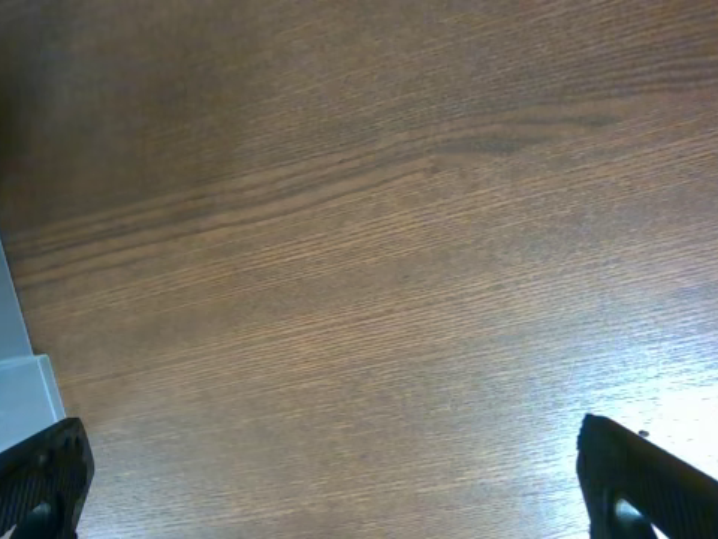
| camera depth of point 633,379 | 0.282 meters |
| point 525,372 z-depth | 0.285 meters |
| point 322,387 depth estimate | 0.292 meters |
